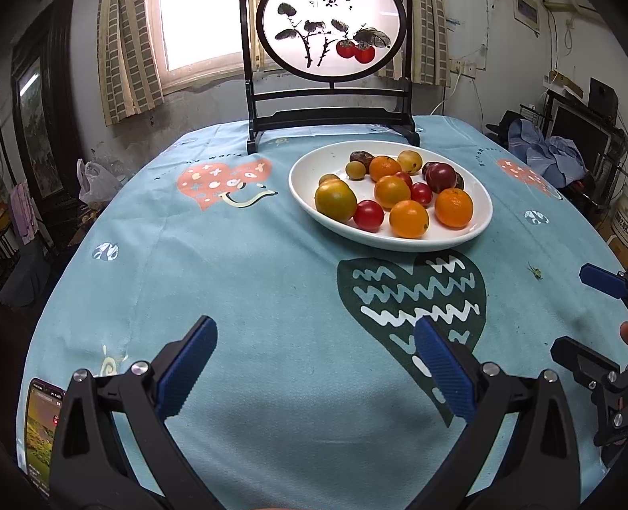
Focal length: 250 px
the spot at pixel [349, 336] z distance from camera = 17.4 centimetres.
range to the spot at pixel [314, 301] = 19.7 centimetres.
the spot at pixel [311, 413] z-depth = 13.3 centimetres.
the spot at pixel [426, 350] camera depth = 9.8 centimetres.
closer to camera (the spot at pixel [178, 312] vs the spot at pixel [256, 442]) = The spot at pixel [256, 442].
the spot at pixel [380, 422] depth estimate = 12.6 centimetres.
